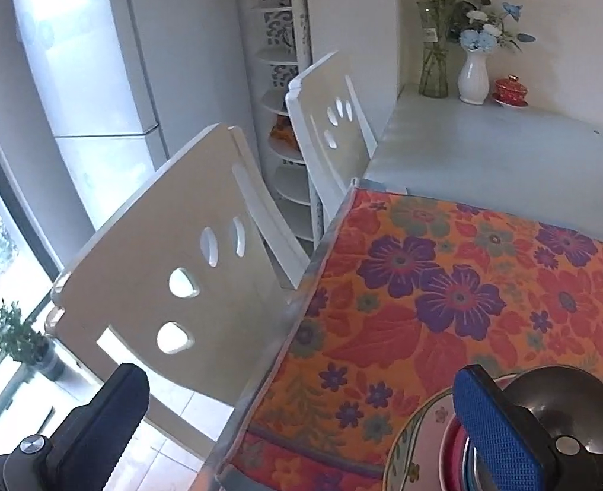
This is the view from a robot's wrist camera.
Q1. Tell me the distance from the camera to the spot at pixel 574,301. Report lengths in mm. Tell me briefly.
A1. It's roughly 375 millimeters from the lens.

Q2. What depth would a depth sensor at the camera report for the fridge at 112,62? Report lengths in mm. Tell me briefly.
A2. I'd say 742 millimeters.

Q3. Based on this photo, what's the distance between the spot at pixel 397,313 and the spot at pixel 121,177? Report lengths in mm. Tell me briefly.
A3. approx 970 millimeters

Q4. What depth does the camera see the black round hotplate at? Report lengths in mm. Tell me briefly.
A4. I don't see a black round hotplate.

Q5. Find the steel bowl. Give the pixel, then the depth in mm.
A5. 568,411, 174 millimeters

